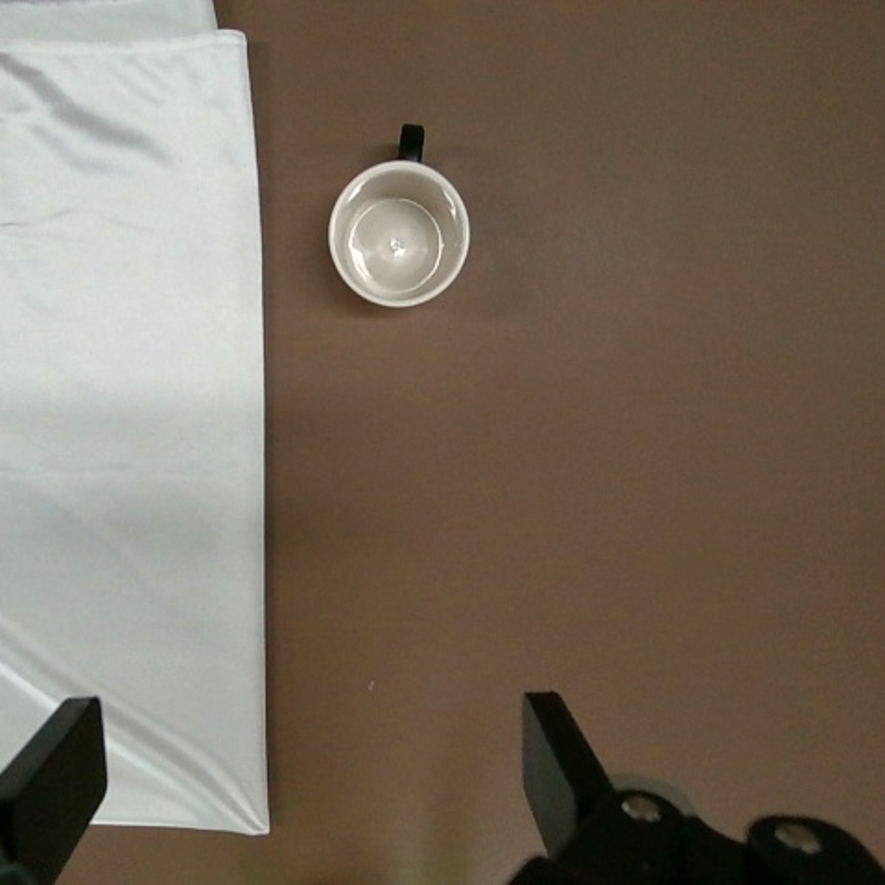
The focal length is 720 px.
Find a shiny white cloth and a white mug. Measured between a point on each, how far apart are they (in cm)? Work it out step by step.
Shiny white cloth: pixel (15, 321), depth ≈ 58.0 cm
White mug: pixel (401, 216), depth ≈ 55.3 cm
Offset across the image ≈ 32.2 cm
Depth offset = 58.0 − 55.3 = 2.7 cm
Distance = √(offset across the image² + depth offset²) = √(32.2² + 2.7²) = 32.3 cm
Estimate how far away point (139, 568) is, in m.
0.616
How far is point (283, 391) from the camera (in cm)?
58.6
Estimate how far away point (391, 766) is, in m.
0.647
